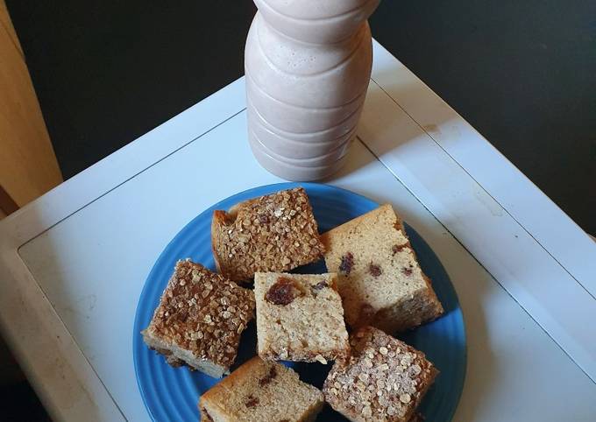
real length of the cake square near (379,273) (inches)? Roughly 2.8 inches
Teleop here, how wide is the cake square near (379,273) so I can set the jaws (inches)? Roughly 1.9 inches
